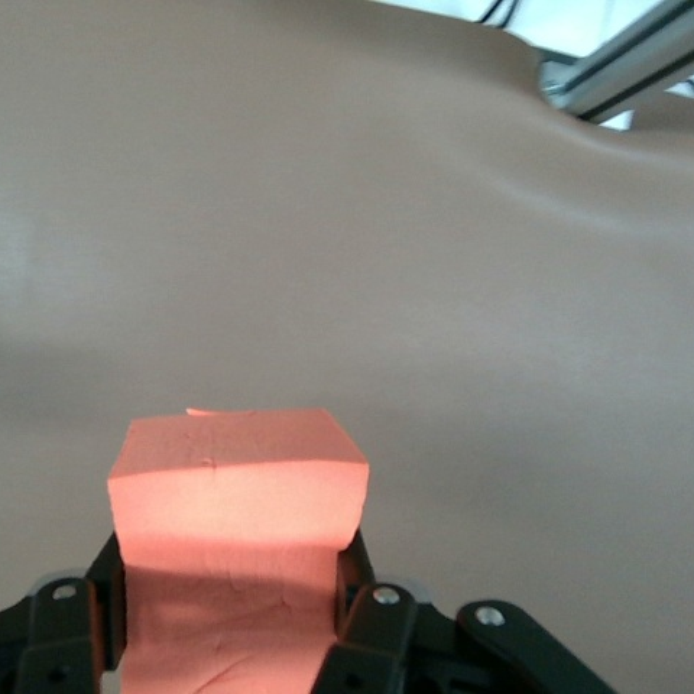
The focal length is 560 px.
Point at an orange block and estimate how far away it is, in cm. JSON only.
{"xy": [239, 505], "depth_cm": 13.2}
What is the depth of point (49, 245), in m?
0.44
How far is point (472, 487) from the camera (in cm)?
47.2
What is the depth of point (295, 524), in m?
0.14
